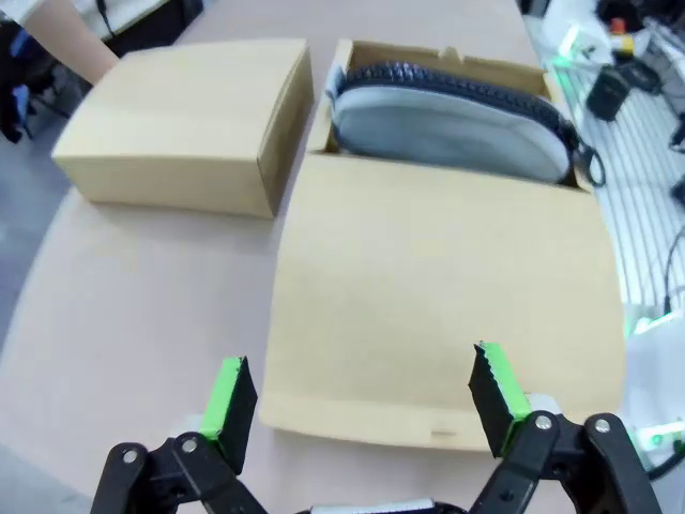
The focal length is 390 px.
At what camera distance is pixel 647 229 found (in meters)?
0.521

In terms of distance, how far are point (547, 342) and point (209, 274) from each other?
0.283m

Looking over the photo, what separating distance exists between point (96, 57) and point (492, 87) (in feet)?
1.697

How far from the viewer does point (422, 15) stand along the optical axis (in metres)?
0.561

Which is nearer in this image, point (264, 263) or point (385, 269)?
point (385, 269)

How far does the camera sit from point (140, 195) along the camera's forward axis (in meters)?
0.357

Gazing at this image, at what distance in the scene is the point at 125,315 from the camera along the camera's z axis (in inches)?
12.71

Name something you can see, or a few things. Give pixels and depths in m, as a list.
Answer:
- box [450,59]: 0.383 m

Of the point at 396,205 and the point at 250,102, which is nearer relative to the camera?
the point at 396,205

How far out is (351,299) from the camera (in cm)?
25.0

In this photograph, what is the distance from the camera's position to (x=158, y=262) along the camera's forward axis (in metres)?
0.346

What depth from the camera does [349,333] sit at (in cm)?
24.2

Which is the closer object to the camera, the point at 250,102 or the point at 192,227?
the point at 250,102

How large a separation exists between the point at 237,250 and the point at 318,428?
0.193m

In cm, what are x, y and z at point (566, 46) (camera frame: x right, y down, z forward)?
(52.2, -50.3, 69.7)

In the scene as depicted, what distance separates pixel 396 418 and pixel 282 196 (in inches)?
9.43

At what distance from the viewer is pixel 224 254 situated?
34.9 centimetres

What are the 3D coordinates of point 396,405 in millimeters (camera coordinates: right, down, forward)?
(33, 87, 224)
